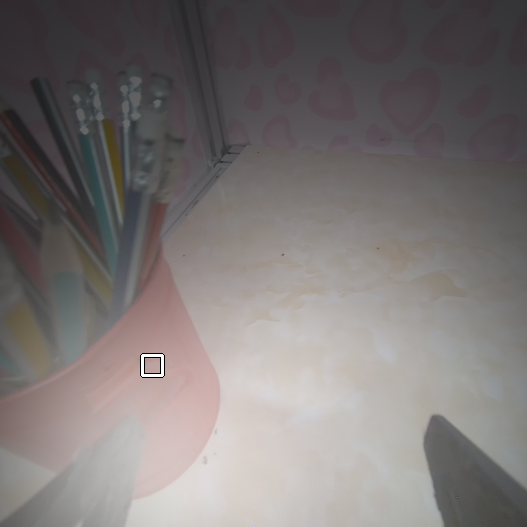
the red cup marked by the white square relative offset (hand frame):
left: 4.8 cm, up: 0.5 cm and forward: 2.3 cm
